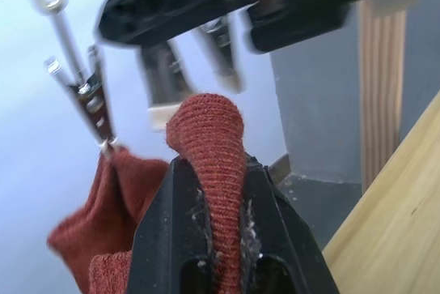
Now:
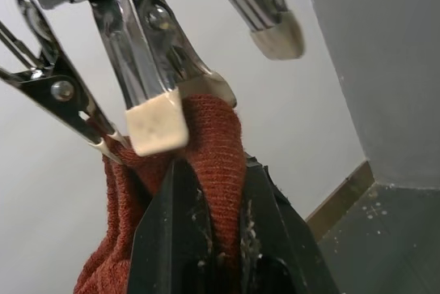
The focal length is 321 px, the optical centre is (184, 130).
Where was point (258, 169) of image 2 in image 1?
on the gripper
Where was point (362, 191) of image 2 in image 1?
[280, 179]
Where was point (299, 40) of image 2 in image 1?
moved
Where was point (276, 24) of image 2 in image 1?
moved
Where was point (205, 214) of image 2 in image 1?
on the gripper
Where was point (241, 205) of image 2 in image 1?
on the gripper
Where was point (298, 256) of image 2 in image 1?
on the gripper
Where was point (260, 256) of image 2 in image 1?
on the gripper
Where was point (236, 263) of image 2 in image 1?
on the gripper
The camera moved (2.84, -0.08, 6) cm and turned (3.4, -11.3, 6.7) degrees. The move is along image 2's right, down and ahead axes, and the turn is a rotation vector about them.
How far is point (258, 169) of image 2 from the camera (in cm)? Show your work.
In image 1: it moves with the camera, so can't triangulate
Depth ≈ 7.6 cm
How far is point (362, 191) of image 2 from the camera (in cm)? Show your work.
In image 1: (280, 179)
Lens distortion: small
With the camera's turn undone = (280, 179) rotated by (-3.4, 11.3, -6.7) degrees = (363, 187)
Shift in y = 187 - 191 = -4 px, too small to triangulate
Depth ≈ 106.1 cm
